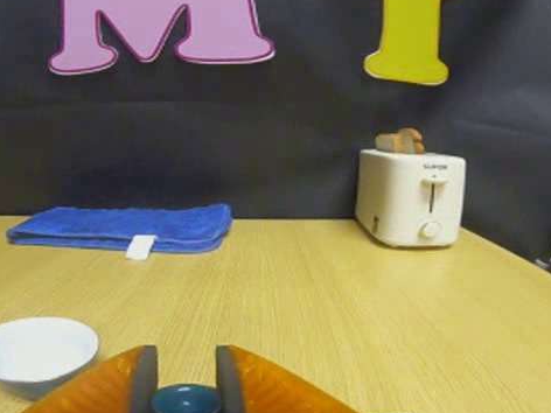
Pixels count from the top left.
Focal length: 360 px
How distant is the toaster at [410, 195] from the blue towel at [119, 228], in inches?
16.6
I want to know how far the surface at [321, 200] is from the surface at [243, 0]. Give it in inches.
15.9
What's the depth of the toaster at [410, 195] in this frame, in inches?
17.6
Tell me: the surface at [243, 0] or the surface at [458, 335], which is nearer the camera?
surface at [458, 335]
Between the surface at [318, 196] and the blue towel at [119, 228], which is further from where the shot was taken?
surface at [318, 196]
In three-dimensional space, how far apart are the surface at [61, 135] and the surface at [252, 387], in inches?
22.7
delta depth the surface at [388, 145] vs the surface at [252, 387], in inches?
16.5
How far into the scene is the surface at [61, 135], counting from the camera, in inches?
20.1
